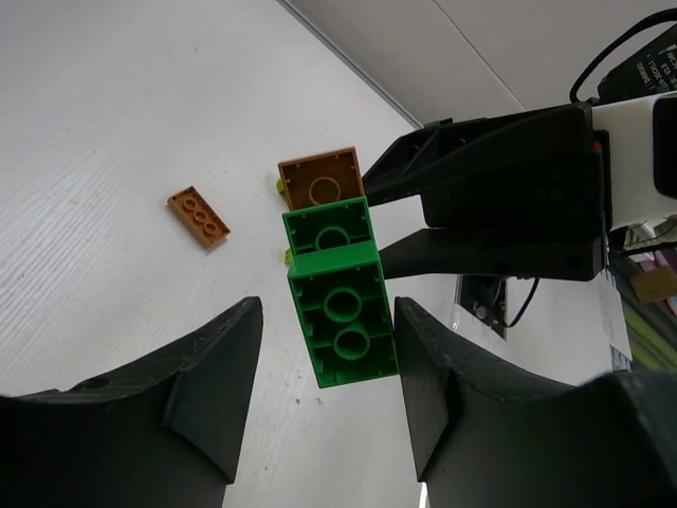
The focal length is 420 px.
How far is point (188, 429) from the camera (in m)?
0.081
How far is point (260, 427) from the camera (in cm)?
39.7
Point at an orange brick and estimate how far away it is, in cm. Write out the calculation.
Position in the image: (323, 179)
Endpoints: (285, 187), (358, 171)
Span in the image = sqrt((358 - 285)**2 + (187 - 171)**2) = 75 px
True span ~ 3.0 cm
Depth = focal length * true span / span in the image = 420 * 3.0 / 75 = 16.8 cm
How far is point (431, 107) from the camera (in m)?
0.839
